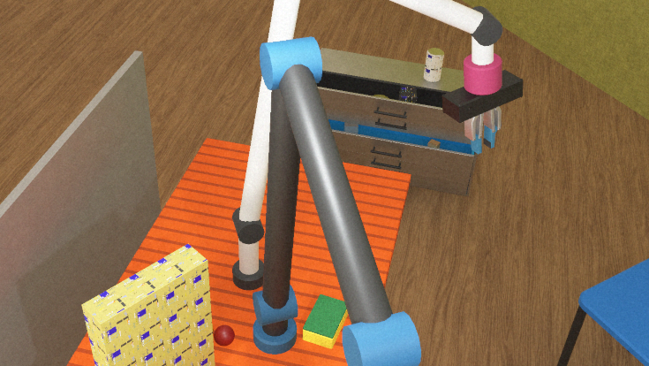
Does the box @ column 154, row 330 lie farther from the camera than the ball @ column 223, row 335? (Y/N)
N
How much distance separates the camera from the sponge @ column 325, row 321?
Around 1.50 m.
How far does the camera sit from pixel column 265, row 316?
The depth is 1.41 m.
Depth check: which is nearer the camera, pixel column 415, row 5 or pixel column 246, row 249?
Pixel column 415, row 5 is closest.
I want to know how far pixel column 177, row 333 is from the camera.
The depth is 1.30 m.
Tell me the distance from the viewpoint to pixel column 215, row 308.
About 1.56 m.
